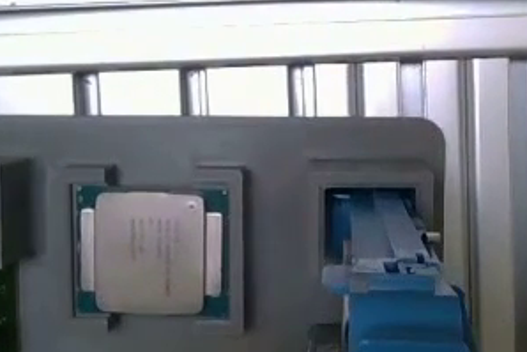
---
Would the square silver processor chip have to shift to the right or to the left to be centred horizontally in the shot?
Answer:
right
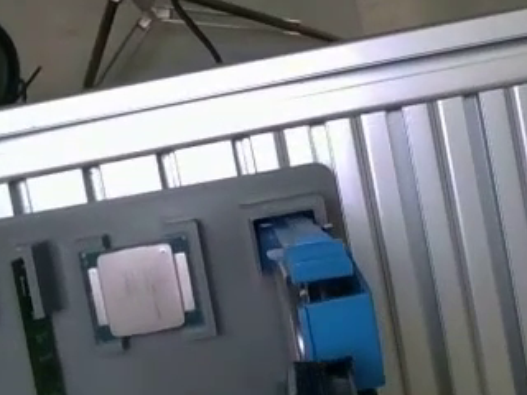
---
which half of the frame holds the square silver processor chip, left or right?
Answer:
left
